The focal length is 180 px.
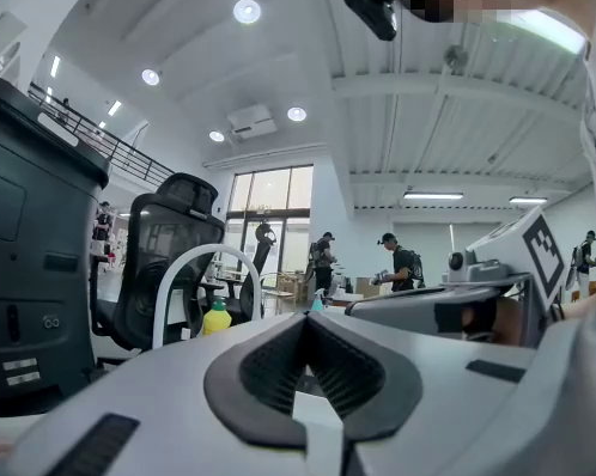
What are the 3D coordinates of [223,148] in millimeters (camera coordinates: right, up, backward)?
(-2582, 3023, -5536)

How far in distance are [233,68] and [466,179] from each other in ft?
16.945

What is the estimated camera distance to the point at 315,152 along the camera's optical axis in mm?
4929

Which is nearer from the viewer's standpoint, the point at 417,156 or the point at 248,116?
the point at 417,156

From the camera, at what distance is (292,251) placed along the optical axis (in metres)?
5.129

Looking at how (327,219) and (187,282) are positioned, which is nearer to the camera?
(187,282)

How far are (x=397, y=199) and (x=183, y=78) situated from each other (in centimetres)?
580.4

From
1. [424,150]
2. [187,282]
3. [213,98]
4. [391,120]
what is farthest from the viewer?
[213,98]

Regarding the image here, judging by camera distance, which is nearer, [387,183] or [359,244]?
[387,183]

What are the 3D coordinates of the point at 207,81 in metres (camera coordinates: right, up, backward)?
(-2.157, 3.608, -3.129)

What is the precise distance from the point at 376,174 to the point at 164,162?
5574 millimetres

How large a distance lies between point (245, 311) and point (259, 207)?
476.8 centimetres

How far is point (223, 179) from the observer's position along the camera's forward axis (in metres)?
5.998

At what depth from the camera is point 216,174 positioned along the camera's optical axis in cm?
612.8

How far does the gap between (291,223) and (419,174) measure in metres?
3.563

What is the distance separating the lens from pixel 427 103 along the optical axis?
1389mm

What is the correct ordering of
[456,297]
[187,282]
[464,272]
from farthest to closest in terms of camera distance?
[187,282], [464,272], [456,297]

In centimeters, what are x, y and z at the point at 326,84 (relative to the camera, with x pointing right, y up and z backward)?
(23.8, 136.4, -127.9)

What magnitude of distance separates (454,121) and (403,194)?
5.892 ft

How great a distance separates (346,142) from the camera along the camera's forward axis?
2218 mm

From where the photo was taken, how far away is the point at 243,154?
5.231 metres

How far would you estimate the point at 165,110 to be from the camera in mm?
3763

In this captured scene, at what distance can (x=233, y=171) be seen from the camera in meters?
5.986
